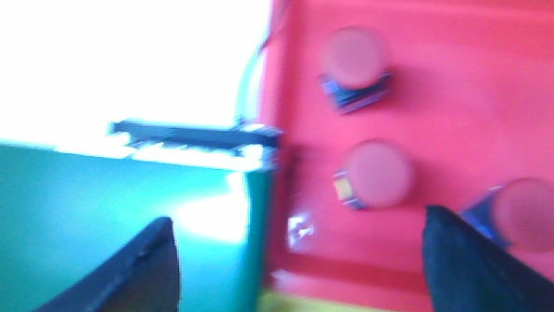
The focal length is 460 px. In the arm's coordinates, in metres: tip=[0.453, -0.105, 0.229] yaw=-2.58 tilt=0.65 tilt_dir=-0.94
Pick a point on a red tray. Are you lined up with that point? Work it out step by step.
Red tray: at (490, 36)
Going straight down, the gripper lands at: (321, 254)
Offset right in the image ≈ 0.128 m
Offset up in the image ≈ 0.153 m
Image right, in the arm's axes = (cos(yaw), sin(yaw)) = (cos(-2.58), sin(-2.58)) = (-0.846, -0.533)
Image up, in the arm's axes = (-sin(yaw), cos(yaw)) = (0.533, -0.846)
Move = offset right * image right + offset up * image up = 0.128 * (-0.846, -0.533) + 0.153 * (0.533, -0.846) = (-0.027, -0.198) m
Goal = tip + move = (0.453, -0.105) + (-0.027, -0.198) = (0.426, -0.303) m
Distance to move = sqrt((-0.027)^2 + (-0.198)^2) = 0.200 m
Lined up (within 0.02 m)? 0.200 >= 0.02, so no
